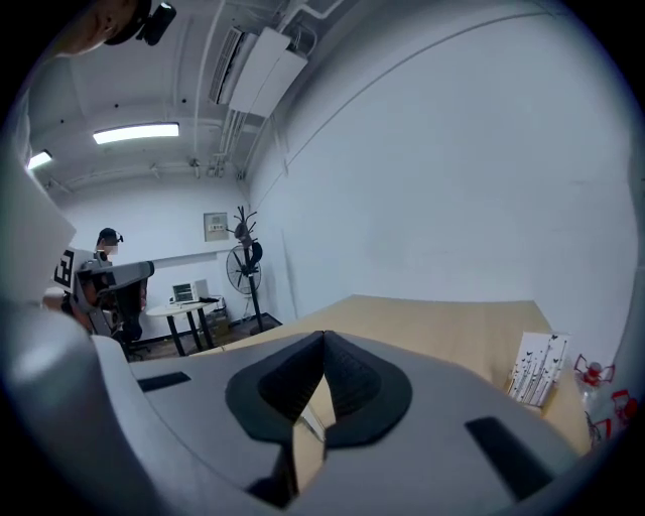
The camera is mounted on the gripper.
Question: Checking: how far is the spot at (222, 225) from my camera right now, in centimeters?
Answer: 269.6

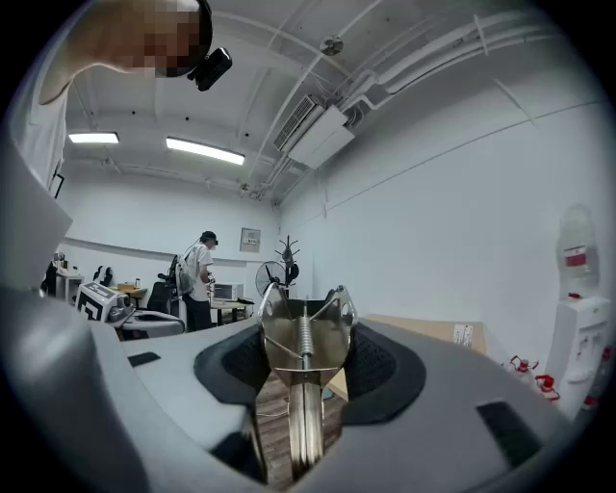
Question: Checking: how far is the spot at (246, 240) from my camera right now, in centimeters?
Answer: 328.3

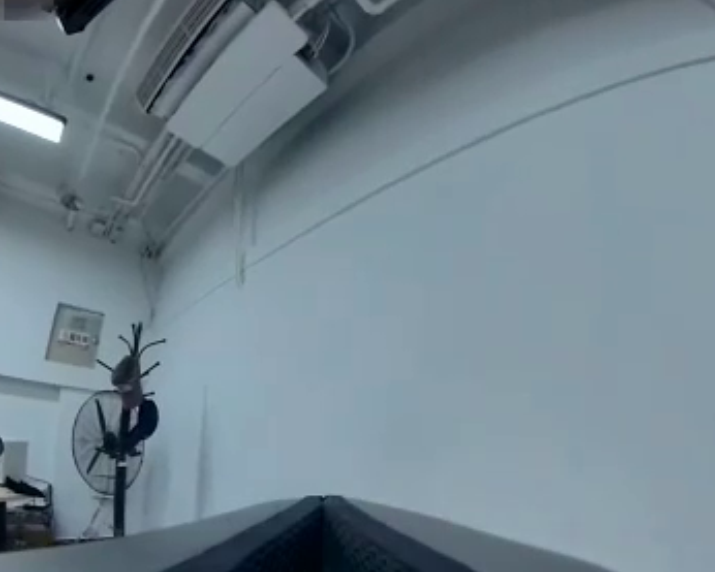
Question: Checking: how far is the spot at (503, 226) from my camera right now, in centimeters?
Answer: 94.6

